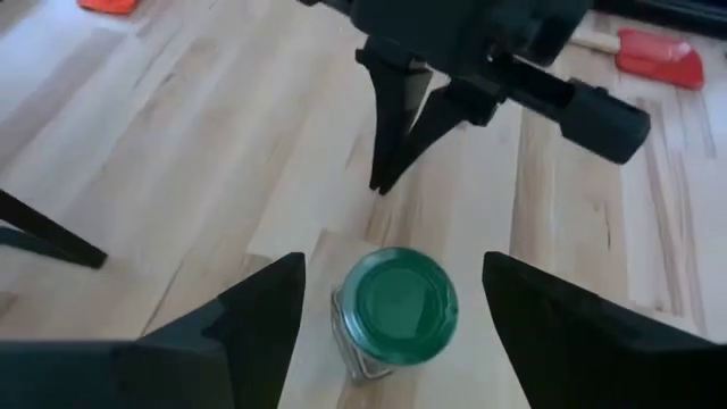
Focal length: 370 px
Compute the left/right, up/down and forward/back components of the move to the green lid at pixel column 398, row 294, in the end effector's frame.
right 2 mm, down 23 mm and forward 24 mm
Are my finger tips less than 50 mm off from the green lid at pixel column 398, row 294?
yes
